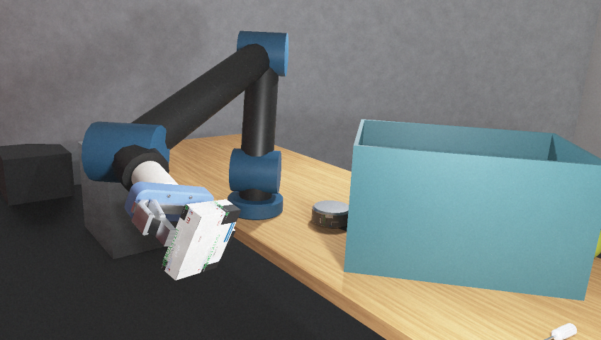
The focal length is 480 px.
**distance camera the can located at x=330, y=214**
~98.1 centimeters

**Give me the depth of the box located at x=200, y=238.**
~57.0 centimeters

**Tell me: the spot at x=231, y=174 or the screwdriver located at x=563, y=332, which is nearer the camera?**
the screwdriver located at x=563, y=332

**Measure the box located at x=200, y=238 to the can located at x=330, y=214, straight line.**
~45.0 centimeters

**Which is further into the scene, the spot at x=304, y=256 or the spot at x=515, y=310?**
the spot at x=304, y=256

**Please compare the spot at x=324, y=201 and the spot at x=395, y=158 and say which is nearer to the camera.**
the spot at x=395, y=158

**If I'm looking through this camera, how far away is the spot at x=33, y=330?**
~175.5 centimeters

